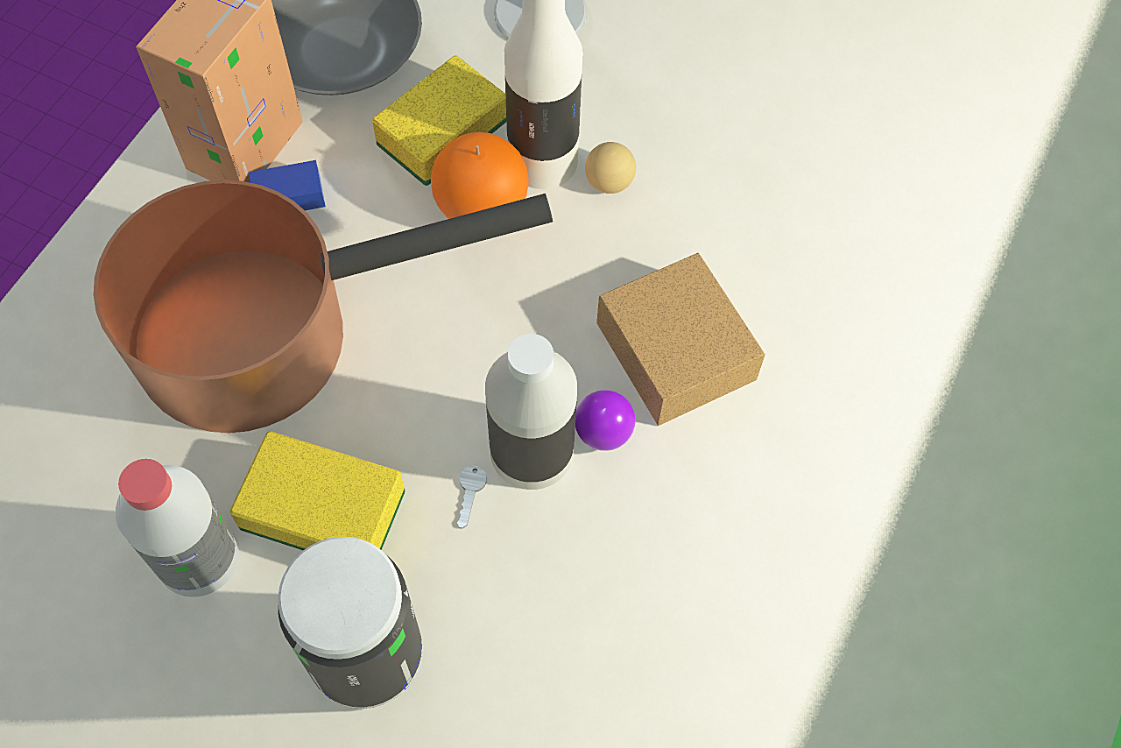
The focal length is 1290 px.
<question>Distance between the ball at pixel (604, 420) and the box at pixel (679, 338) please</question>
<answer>Approx. 89 mm.</answer>
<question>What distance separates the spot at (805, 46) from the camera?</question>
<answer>Approx. 1169 mm.</answer>
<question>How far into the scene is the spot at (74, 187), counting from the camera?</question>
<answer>Approx. 1853 mm.</answer>
